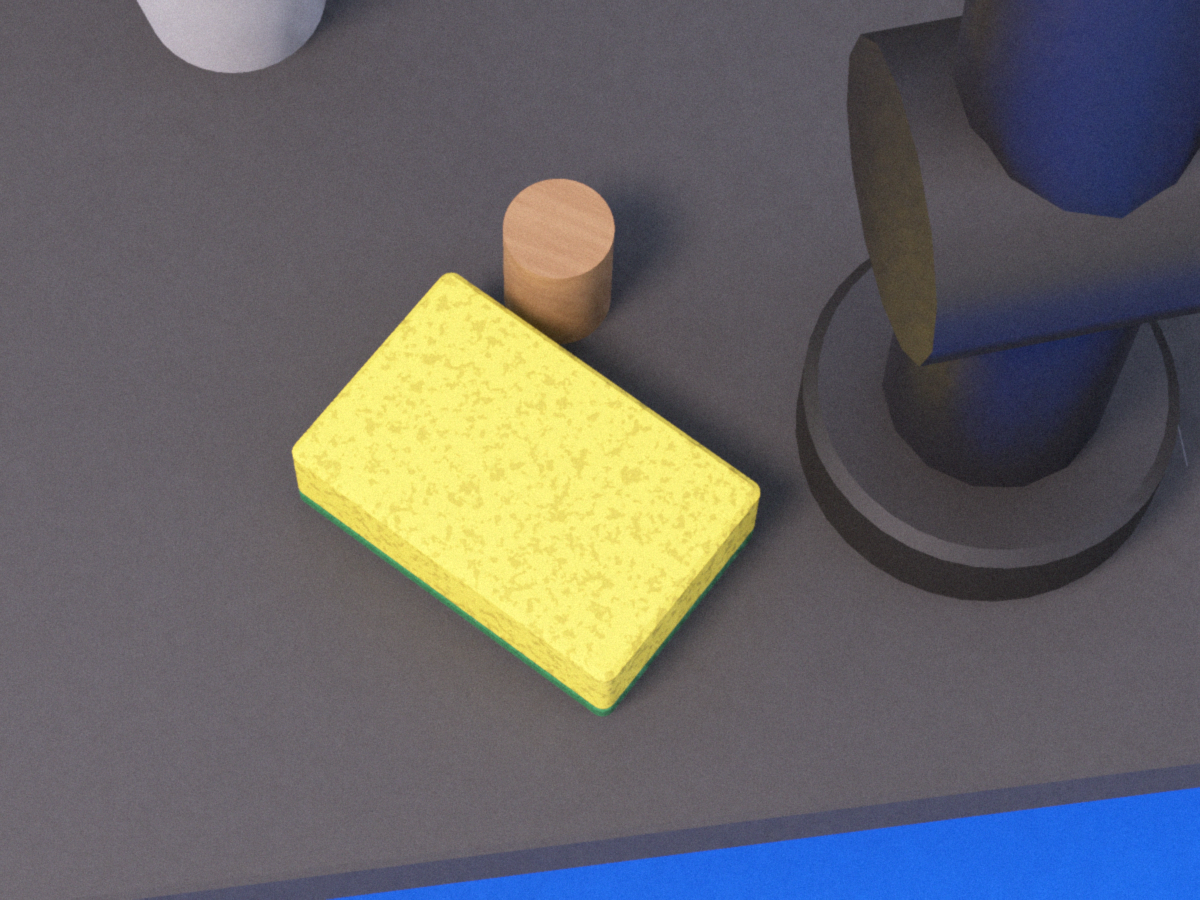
**Question:** Are the camera and the point at [514, 640] separated by more than 20 inches?
**Answer:** Yes.

**Question:** the camera and the sponge at pixel [526, 492] more than 28 inches apart?
**Answer:** Yes.

**Question:** Work out how far the cylinder at pixel [558, 258] is from the camera's viewpoint.
**Answer:** Roughly 36.1 inches.

**Question:** How much is the distance from the cylinder at pixel [558, 258] to the sponge at pixel [526, 492]?
**Answer:** Roughly 2.7 inches.

**Question:** What distance separates the point at [1034, 542] from the camera?
**Answer:** Roughly 35.3 inches.

